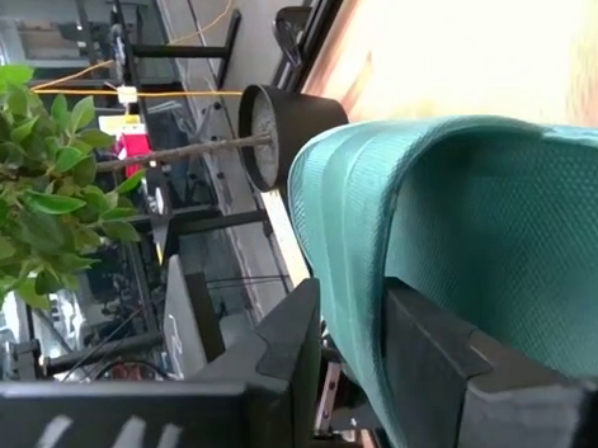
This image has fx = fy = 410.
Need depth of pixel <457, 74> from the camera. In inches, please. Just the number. 12.9
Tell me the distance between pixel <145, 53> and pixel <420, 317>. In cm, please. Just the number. 357.5
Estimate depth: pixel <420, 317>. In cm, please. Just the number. 7.9
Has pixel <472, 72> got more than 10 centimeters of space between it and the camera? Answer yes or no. yes
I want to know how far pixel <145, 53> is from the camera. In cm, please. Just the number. 318.1
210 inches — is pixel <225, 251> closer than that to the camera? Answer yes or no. yes
